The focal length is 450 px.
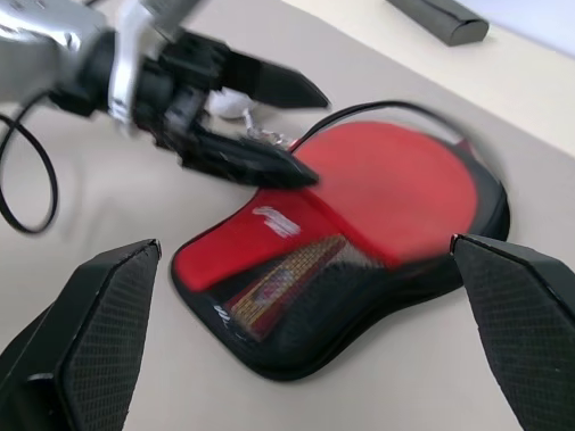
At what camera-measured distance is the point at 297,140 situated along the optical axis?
40.7 cm

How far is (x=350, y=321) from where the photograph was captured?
0.291m

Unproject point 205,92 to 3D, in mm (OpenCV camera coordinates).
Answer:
(-46, -69, 250)

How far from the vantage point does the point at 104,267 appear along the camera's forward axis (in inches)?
3.02

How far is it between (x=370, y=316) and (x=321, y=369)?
4.8 centimetres

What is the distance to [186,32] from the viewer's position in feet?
0.836

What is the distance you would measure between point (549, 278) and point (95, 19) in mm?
265

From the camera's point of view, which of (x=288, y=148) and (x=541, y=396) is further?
(x=288, y=148)

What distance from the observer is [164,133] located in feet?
0.813

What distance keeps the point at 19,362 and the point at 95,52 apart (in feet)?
0.737

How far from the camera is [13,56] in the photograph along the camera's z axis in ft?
0.739

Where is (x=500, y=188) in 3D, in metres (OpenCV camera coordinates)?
(0.180, -0.023, 0.391)

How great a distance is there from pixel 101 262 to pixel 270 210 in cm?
26.2

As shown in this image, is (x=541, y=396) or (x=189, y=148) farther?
(x=189, y=148)

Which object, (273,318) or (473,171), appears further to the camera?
(473,171)

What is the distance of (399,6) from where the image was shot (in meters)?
0.652

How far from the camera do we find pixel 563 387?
0.229 feet

